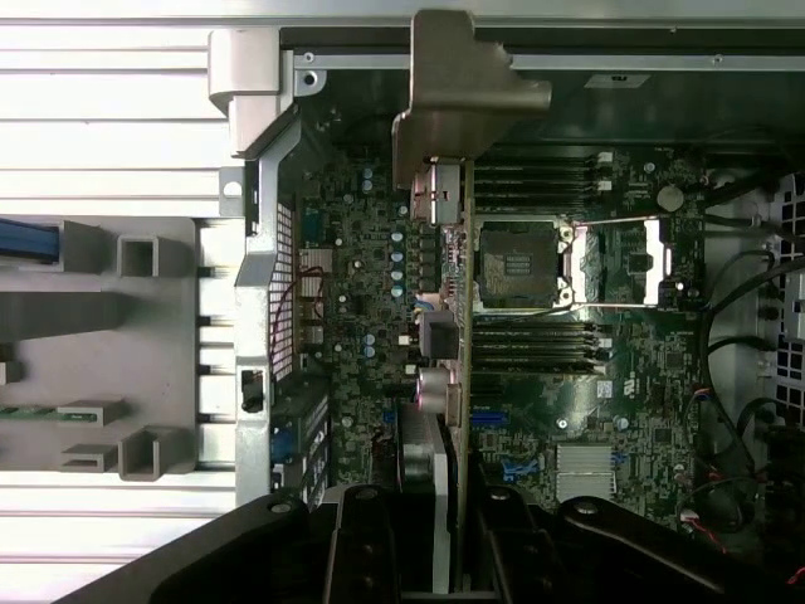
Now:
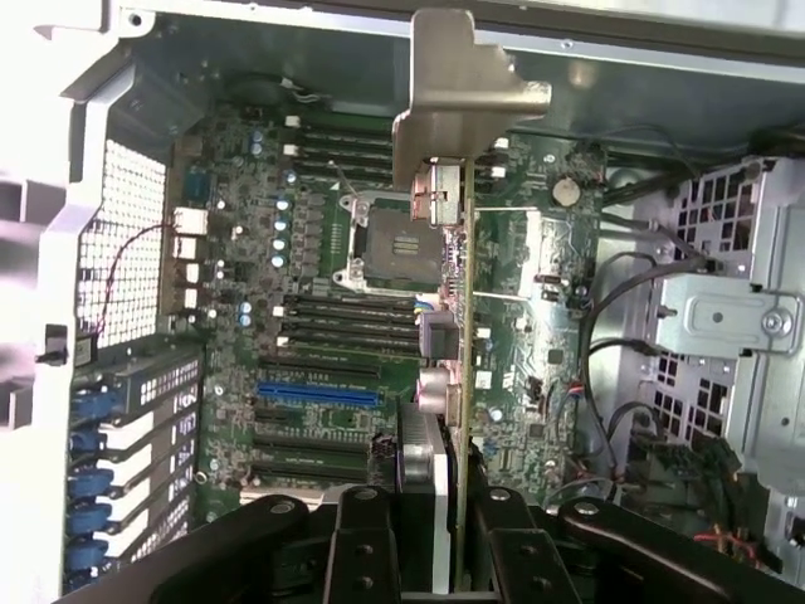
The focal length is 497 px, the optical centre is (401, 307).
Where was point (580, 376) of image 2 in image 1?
[700, 378]
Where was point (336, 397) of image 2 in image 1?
hidden
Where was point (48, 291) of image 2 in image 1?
[241, 339]
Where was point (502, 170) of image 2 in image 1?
[609, 183]
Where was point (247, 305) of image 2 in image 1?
[370, 336]
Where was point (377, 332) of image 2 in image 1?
[497, 352]
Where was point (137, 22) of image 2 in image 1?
[310, 80]
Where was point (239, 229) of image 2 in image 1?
[358, 264]
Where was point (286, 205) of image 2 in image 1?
[400, 236]
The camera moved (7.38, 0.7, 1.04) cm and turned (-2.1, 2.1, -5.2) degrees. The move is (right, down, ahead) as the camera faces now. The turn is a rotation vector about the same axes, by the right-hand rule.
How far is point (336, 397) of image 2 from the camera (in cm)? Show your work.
Match in image 1: hidden, so can't triangulate
Depth by eye ~ 36.9 cm
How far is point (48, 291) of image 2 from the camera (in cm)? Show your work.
Match in image 1: (241, 339)
Lens distortion: small
Corrected for the turn = (241, 339) rotated by (2.1, -2.1, 5.2) degrees = (219, 305)
Parallax in x = 219 - 48 = 171 px
Pixels from centre = 219 - 401 = -182 px
Depth = (focal length * move right - pixels from centre * move ahead) / parallax = (497 * 7.38 - (-182) * 1.04) / 171 = (3667.86 - (-189.28)) / 171 = 3857.14 / 171 = 22.6 cm
